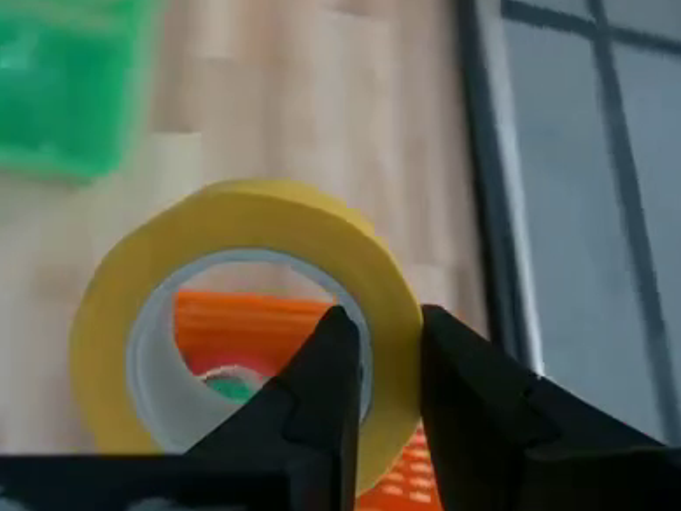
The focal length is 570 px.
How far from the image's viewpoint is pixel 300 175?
34.5 cm

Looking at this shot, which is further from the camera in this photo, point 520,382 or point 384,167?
point 384,167

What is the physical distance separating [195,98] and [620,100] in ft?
5.730

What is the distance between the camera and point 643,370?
60.34 inches

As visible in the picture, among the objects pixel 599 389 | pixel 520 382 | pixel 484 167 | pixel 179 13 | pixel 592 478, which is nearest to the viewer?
pixel 592 478

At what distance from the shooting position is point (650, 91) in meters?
1.803

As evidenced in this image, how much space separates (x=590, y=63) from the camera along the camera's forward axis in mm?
1733

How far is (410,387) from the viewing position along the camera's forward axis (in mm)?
102

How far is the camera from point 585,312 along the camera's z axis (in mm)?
1507

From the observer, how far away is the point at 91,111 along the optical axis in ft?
1.003

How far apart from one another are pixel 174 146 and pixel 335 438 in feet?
0.945

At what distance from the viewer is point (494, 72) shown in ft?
1.322

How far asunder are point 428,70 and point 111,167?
0.232 metres

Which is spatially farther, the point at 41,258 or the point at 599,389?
the point at 599,389

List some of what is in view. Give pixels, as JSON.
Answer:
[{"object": "yellow ring-shaped tape roll", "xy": [245, 329]}]

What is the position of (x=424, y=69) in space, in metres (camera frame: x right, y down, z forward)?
(0.059, -0.131, 0.398)

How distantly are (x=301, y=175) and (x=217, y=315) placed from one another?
11.7cm

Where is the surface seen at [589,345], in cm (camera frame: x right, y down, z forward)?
(65.0, 23.5, 148.7)
